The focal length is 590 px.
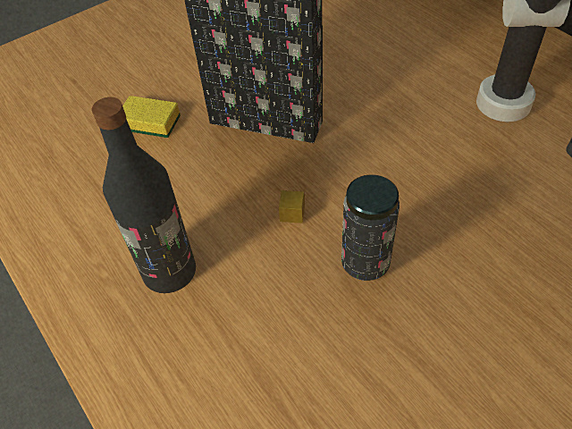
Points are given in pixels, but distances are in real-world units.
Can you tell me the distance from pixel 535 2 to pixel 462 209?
11.72 inches

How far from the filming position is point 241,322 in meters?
0.772

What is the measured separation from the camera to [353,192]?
704 mm

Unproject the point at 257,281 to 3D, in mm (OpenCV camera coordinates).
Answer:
(-38, 92, 809)

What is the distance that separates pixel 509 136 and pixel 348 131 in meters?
0.259

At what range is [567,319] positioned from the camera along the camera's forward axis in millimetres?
752

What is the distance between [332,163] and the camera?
93.7 centimetres

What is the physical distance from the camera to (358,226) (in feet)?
2.319

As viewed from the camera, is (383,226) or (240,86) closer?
(383,226)

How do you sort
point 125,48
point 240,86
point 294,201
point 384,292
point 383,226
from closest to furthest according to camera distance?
1. point 383,226
2. point 384,292
3. point 294,201
4. point 240,86
5. point 125,48

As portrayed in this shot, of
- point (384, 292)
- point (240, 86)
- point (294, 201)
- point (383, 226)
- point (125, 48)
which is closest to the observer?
point (383, 226)

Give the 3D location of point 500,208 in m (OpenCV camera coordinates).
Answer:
(0.314, -0.008, 0.865)

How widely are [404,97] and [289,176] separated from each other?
0.263m

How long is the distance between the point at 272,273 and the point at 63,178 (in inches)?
15.24

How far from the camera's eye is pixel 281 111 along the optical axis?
36.61 inches

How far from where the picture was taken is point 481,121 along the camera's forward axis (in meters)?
0.977

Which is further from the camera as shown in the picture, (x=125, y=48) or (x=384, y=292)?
(x=125, y=48)

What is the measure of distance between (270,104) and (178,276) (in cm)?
31.4

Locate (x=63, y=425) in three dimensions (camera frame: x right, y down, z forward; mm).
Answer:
(-550, 523, 1467)

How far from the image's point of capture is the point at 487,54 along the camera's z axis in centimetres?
108.3

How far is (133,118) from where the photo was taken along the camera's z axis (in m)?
0.981

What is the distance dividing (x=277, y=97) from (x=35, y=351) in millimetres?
1098
